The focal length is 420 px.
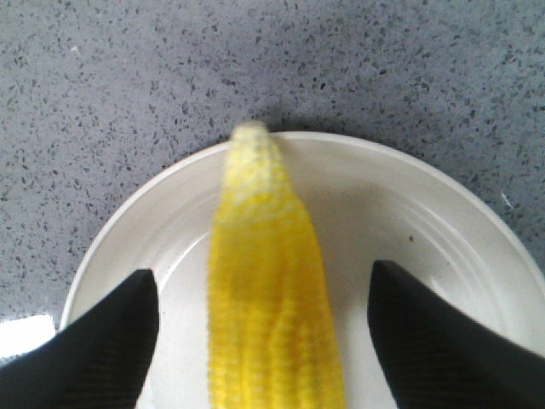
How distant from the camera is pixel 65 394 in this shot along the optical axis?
0.07 m

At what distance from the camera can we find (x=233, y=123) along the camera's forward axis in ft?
0.61

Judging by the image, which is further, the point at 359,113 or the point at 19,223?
the point at 19,223

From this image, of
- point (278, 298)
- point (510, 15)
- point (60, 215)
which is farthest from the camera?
point (60, 215)

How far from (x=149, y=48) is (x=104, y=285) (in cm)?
10.5

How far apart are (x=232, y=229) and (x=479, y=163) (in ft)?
0.35

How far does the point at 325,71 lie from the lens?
0.18 meters

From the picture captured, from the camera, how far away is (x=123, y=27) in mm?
194

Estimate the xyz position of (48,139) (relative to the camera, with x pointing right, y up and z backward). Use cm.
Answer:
(-10.2, 2.3, -20.1)

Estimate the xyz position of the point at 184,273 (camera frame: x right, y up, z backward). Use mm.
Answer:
(-34, -37, -179)

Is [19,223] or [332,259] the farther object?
[19,223]

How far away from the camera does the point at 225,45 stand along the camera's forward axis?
0.614 feet

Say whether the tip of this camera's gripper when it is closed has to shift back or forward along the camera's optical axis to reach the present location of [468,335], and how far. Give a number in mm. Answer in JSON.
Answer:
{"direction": "back", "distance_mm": 40}

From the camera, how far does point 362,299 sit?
173 millimetres

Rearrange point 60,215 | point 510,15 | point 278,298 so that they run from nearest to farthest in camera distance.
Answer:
point 278,298, point 510,15, point 60,215

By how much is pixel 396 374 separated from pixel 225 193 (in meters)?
0.08

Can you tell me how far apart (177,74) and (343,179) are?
8.9cm

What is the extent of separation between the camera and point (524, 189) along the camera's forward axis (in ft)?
0.56

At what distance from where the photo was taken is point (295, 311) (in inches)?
5.40

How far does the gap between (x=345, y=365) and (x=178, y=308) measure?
2.89 inches

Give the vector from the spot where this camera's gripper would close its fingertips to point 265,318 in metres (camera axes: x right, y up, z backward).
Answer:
(0.000, -0.012, -0.016)

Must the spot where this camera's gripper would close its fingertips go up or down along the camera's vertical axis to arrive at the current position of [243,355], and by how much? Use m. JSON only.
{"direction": "down", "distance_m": 0.025}

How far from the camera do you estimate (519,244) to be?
0.15m

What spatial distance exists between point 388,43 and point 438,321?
0.419 ft

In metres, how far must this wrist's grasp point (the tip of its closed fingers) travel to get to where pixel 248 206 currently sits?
0.03

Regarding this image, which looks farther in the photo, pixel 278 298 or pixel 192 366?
pixel 192 366

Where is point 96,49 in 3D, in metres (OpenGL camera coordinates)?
(-0.077, 0.064, -0.196)
